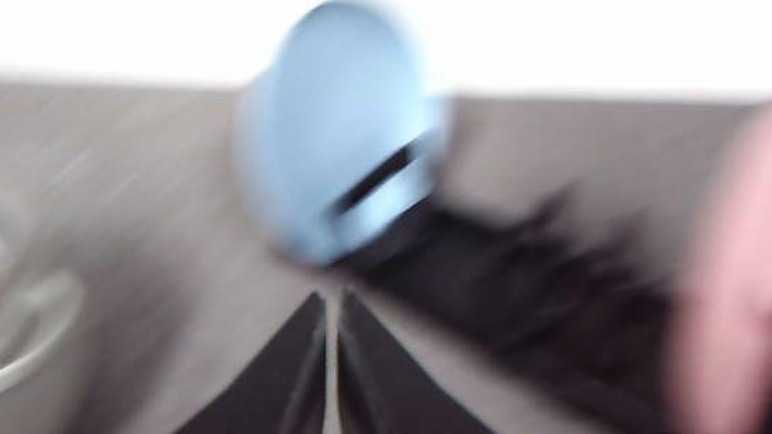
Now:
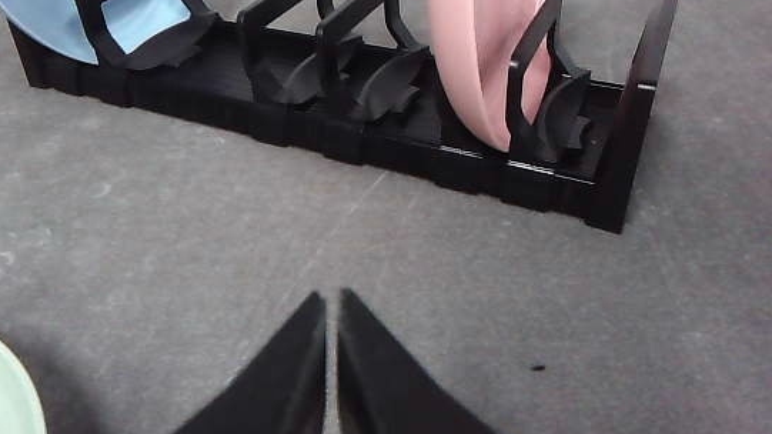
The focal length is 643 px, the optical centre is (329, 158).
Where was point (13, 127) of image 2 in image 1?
[273, 309]
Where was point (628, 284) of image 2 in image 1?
out of view
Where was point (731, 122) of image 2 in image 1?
out of view
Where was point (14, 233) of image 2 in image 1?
out of view
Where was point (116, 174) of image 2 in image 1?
hidden
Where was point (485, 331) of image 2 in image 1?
out of view
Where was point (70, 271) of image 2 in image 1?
out of view
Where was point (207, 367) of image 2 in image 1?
out of view
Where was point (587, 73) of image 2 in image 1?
out of view
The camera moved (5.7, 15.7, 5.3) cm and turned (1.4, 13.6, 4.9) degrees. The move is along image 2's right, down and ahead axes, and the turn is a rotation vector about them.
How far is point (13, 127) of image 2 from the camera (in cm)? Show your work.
Match in image 1: (273, 309)
Lens distortion: small
Corrected for the turn = (273, 309) rotated by (-1.4, -13.6, -4.9) degrees = (127, 345)
Disparity in y = 345 - 127 = 218 px
Pixels from centre = 345 - 158 = 187 px
Depth = (focal length * move down - pixels from centre * move ahead) / disparity = (643 * 15.7 - 187 * 5.3) / 218 = (10095.1 - 991.1) / 218 = 9104 / 218 = 41.8 cm
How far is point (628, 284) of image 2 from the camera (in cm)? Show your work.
Match in image 1: out of view, so can't triangulate
Estimated depth: about 28.2 cm
